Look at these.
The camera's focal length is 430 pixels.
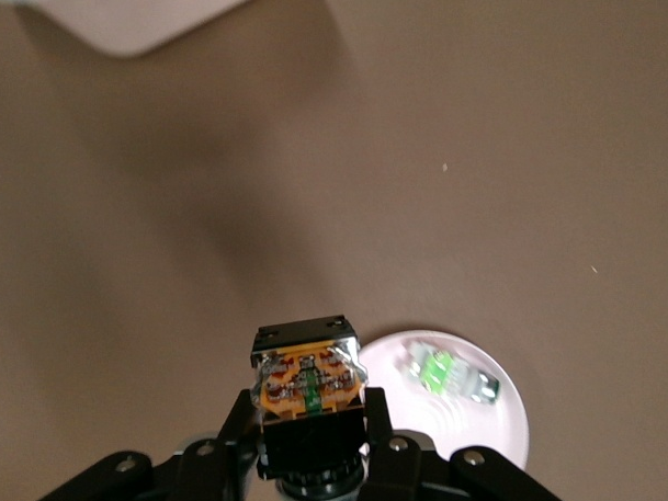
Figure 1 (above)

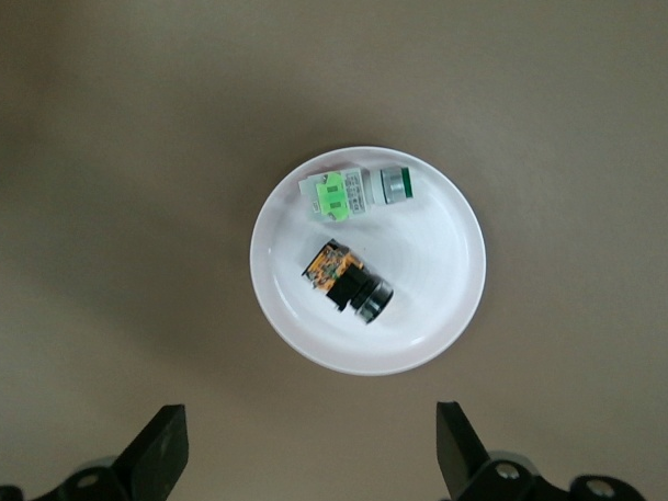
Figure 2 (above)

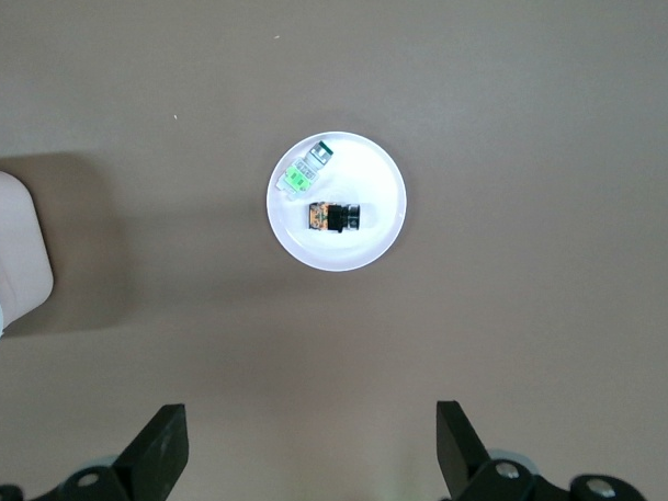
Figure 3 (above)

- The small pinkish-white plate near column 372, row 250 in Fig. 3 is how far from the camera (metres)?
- Approximately 0.579 m.
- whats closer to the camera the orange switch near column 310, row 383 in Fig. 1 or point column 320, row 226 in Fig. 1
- That would be the orange switch near column 310, row 383 in Fig. 1.
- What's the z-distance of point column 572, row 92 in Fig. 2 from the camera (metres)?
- Estimated at 0.296 m.
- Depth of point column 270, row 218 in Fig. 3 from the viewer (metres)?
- It's roughly 0.566 m from the lens.
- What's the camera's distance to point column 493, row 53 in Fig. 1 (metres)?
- About 0.390 m.
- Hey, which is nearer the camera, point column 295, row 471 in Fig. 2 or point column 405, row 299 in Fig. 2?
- It's point column 405, row 299 in Fig. 2.
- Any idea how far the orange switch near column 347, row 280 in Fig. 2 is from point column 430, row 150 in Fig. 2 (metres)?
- I'd say 0.117 m.
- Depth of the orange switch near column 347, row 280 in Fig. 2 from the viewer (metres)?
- Approximately 0.324 m.
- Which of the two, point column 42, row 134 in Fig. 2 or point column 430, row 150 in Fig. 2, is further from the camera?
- Probably point column 42, row 134 in Fig. 2.
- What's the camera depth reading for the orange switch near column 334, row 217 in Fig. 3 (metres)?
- It's 0.553 m away.
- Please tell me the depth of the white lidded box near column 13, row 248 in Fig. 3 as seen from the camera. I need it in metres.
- It's 0.529 m away.
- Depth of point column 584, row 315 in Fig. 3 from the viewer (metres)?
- 0.598 m, roughly.
